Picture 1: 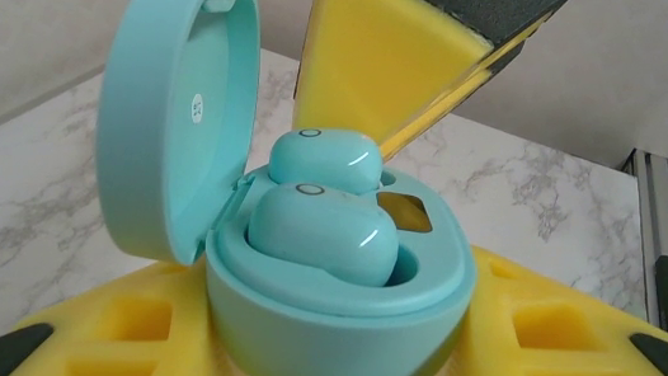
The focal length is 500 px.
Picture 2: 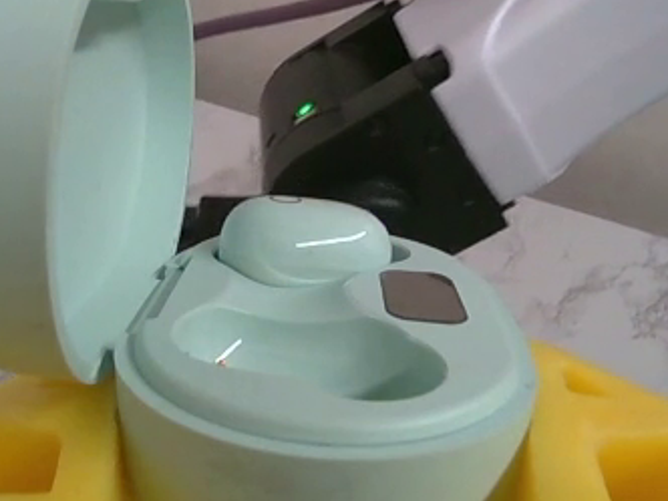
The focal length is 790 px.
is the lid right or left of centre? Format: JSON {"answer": "left"}
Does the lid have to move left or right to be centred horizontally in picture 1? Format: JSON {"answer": "right"}
